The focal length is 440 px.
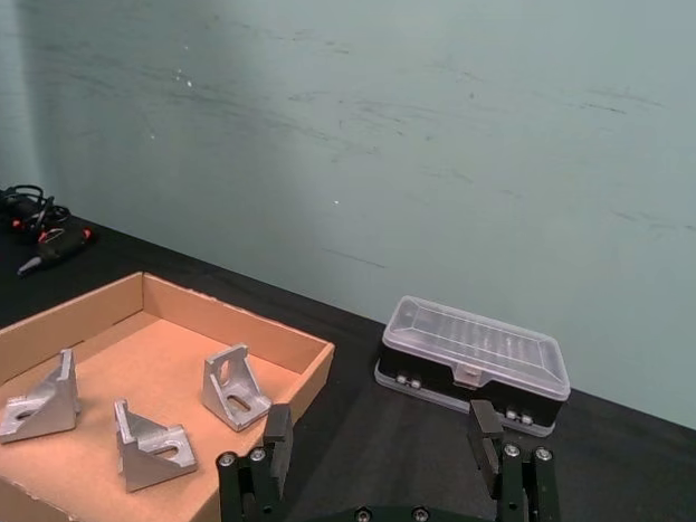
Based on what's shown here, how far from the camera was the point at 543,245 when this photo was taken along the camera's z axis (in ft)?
2.138

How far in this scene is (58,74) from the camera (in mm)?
892

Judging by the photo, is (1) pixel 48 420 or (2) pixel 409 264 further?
(2) pixel 409 264

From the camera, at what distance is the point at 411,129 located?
0.671 metres

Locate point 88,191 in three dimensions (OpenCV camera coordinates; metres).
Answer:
(-0.571, -0.153, 0.963)

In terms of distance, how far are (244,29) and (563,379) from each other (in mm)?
691

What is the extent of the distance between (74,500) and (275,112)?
0.632m

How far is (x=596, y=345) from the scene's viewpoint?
0.668m

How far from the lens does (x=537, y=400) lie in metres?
0.355

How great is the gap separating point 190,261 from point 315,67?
0.373 meters

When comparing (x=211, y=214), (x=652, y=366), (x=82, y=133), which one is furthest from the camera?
(x=82, y=133)

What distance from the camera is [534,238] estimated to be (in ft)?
2.145

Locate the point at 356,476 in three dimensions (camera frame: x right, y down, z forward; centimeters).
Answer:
(0.6, 14.5, 29.4)

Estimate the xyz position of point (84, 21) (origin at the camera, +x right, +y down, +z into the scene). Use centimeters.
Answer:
(-50.2, -45.6, 83.1)

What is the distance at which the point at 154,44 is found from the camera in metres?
0.790

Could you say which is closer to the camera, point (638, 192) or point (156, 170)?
point (638, 192)

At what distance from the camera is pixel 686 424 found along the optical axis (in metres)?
0.655

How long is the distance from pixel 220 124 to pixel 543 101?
1.747 feet

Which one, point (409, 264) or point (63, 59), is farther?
point (63, 59)

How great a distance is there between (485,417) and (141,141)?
899 mm

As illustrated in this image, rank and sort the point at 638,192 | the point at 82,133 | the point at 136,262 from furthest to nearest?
the point at 82,133, the point at 638,192, the point at 136,262

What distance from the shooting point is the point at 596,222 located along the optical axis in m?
0.617

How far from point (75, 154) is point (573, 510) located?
1.064 meters
